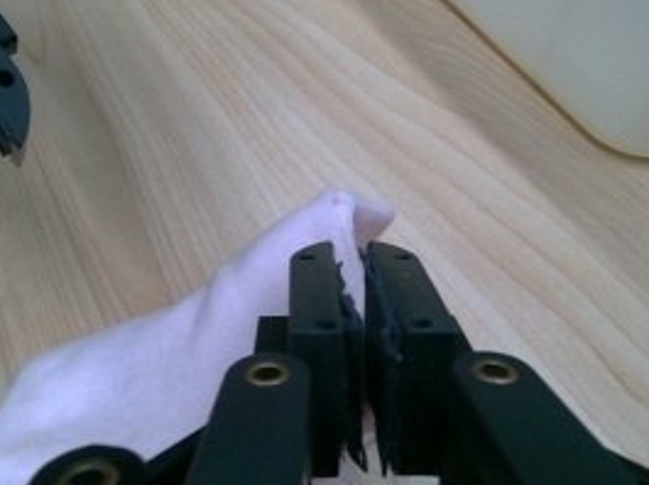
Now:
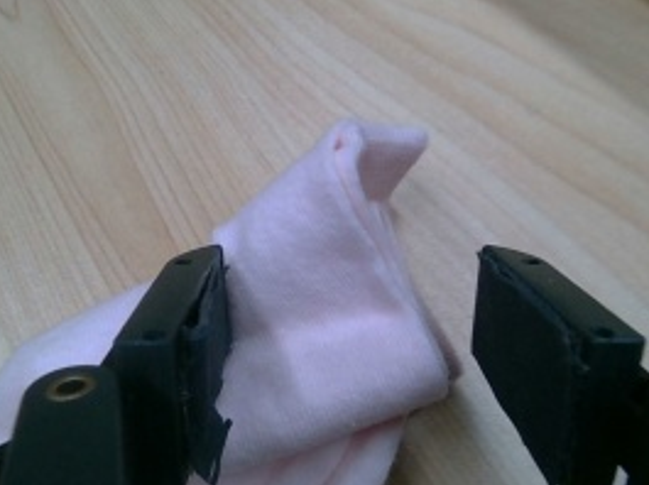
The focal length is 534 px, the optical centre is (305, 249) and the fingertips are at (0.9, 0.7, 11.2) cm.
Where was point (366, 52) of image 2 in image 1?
[349, 139]
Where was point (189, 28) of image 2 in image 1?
[199, 96]
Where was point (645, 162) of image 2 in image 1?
[569, 263]
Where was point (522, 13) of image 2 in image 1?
[481, 126]
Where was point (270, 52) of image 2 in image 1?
[268, 128]
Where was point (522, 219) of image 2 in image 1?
[466, 297]
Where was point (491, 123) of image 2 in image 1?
[447, 214]
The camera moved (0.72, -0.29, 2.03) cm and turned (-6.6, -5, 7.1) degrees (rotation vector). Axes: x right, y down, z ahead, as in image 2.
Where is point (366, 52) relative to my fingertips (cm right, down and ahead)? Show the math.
In image 1: (349, 139)
Lens distortion: small
Corrected for the turn = (349, 139) rotated by (6.6, 5, -7.1) degrees = (380, 64)
Parallax in x = 380 - 366 = 14 px
Pixels from centre = 380 - 305 = 75 px
Depth = (focal length * move right - pixels from centre * move ahead) / parallax = (534 * 0.72 - 75 * 2.03) / 14 = (384.48 - 152.25) / 14 = 232.23 / 14 = 16.6 cm
Right of the camera = (x - centre x) * depth / focal length = (366 - 305) * 16.6 / 534 = 1.9 cm
Down from the camera = (y - centre y) * depth / focal length = (52 - 249) * 16.6 / 534 = -6.1 cm
From the fingertips = (right, down, depth) - fingertips = (1.9, -6.1, 16.6) - (0.9, 0.7, 11.2) = (1.0, -6.8, 5.4) cm
Between the fingers? no
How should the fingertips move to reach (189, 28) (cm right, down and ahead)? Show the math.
In image 1: (199, 96)
Lens distortion: small
Corrected for the turn = (199, 96) rotated by (6.6, 5, -7.1) degrees = (221, 42)
Parallax in x = 221 - 189 = 32 px
Pixels from centre = 221 - 305 = -84 px
Depth = (focal length * move right - pixels from centre * move ahead) / parallax = (534 * 0.72 - (-84) * 2.03) / 32 = (384.48 - (-170.52)) / 32 = 555 / 32 = 17.3 cm
Right of the camera = (x - centre x) * depth / focal length = (189 - 305) * 17.3 / 534 = -3.8 cm
Down from the camera = (y - centre y) * depth / focal length = (28 - 249) * 17.3 / 534 = -7.2 cm
From the fingertips = (right, down, depth) - fingertips = (-3.8, -7.2, 17.3) - (0.9, 0.7, 11.2) = (-4.7, -7.9, 6.1) cm
Between the fingers? no
